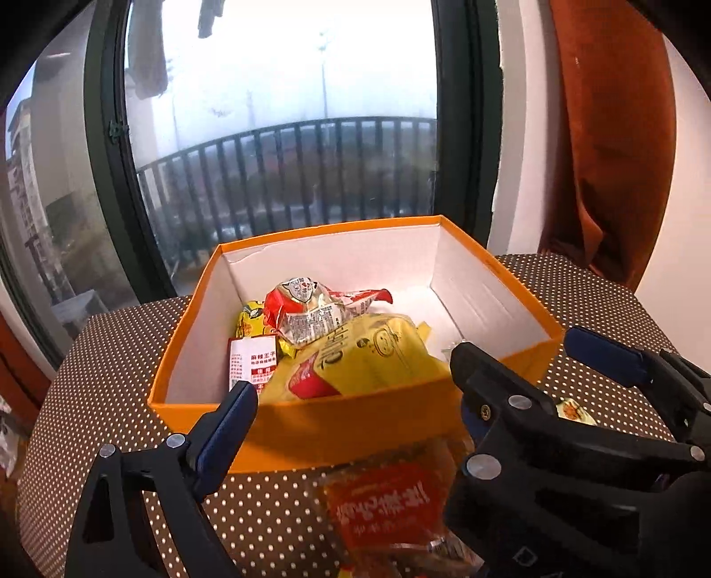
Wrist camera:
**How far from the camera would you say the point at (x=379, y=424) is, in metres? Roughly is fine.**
about 0.16 metres

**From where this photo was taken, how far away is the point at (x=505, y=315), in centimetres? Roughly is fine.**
about 24 centimetres

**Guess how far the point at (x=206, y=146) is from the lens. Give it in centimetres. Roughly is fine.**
about 44 centimetres

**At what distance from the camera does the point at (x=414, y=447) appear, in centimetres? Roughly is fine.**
about 20 centimetres

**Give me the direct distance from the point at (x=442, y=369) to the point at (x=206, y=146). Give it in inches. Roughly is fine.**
about 24 inches

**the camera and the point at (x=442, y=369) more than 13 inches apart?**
nope

